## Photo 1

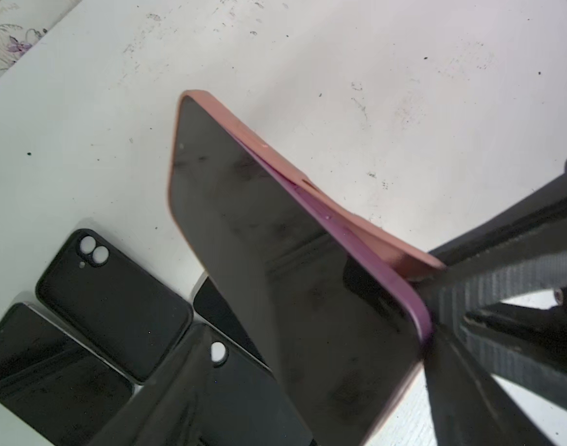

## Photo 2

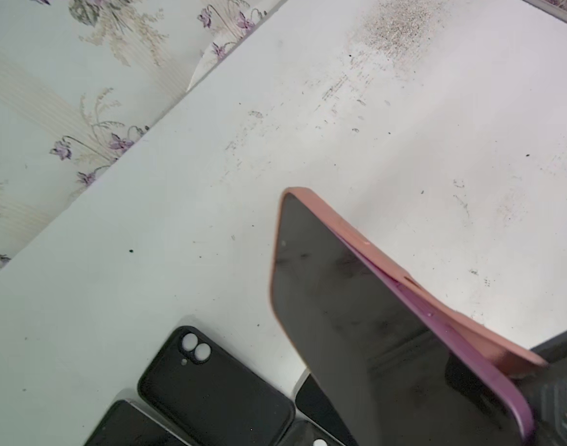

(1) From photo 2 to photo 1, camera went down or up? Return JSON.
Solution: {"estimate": "down"}
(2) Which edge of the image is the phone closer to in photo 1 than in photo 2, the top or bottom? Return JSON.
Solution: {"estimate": "top"}
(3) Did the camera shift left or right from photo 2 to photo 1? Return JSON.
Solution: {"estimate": "right"}
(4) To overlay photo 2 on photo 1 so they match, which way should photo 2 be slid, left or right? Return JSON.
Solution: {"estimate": "left"}
